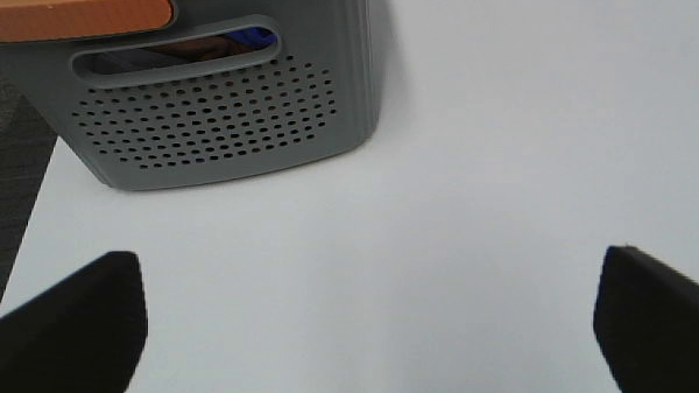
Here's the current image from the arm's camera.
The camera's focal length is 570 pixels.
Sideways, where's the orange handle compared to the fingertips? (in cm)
left 13.7 centimeters
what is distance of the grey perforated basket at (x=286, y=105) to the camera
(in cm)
39.2 centimeters
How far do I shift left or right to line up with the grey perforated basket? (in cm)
left 5.4 centimeters
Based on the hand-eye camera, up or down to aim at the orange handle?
up
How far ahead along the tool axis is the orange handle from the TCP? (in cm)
20.3 centimeters
